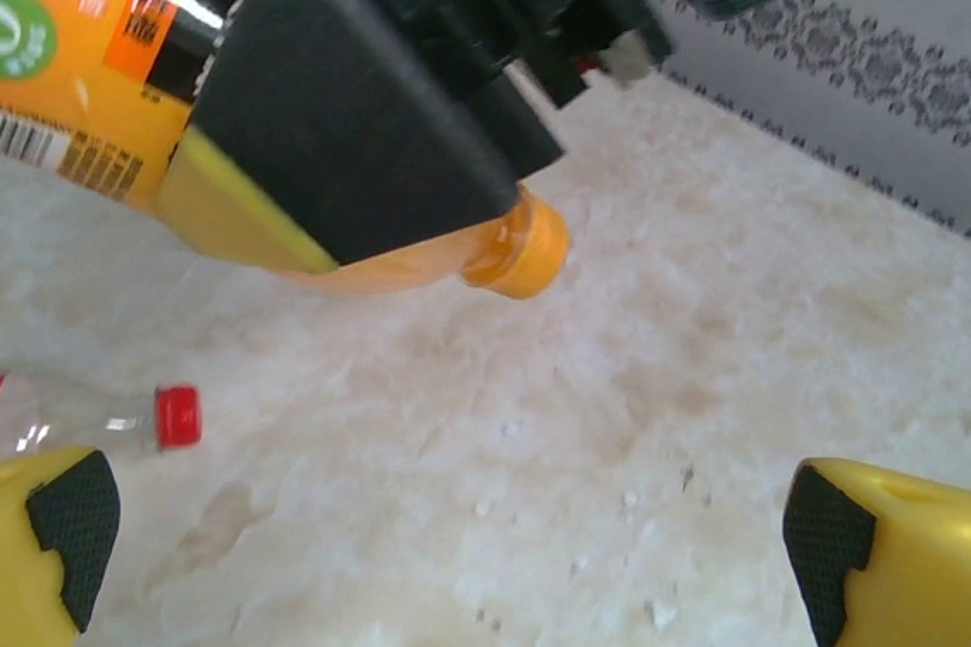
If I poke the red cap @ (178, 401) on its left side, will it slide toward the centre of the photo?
yes
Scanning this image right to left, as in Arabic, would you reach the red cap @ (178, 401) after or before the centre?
after
